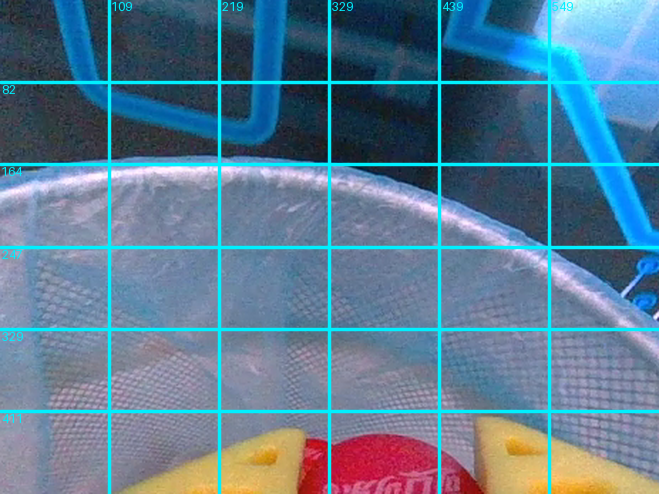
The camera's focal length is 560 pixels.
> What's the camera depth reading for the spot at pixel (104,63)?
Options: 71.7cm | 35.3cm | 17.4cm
35.3cm
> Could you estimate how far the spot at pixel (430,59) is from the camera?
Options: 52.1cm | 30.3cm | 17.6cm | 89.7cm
30.3cm
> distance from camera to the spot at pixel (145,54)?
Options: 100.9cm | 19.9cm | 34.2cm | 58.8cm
34.2cm
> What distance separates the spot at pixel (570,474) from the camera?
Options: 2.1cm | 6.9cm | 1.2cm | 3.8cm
6.9cm
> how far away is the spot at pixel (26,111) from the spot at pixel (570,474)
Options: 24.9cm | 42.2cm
42.2cm
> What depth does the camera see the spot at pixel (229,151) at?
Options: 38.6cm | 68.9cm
38.6cm
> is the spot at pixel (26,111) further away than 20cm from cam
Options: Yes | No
Yes
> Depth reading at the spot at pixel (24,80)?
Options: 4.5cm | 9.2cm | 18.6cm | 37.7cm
37.7cm
